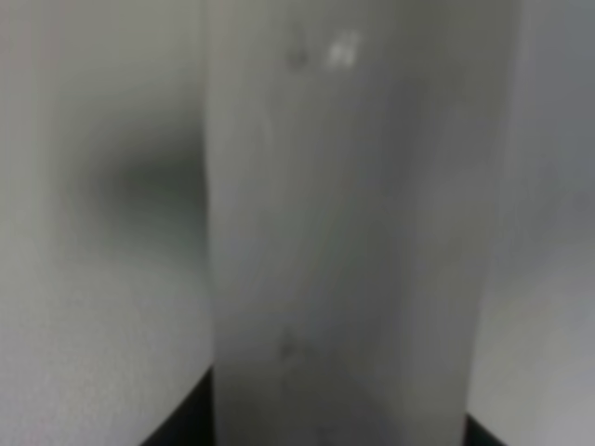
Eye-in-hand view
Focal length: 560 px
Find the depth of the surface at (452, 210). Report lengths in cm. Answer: 14.0 cm
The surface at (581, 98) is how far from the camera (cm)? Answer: 14.3 cm
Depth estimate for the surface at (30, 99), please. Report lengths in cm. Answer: 13.6 cm
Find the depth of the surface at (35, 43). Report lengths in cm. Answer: 13.5 cm
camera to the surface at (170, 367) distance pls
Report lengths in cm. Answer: 14.7 cm
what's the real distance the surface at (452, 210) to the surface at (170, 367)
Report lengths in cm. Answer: 8.2 cm
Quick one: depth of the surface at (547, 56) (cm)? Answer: 14.0 cm
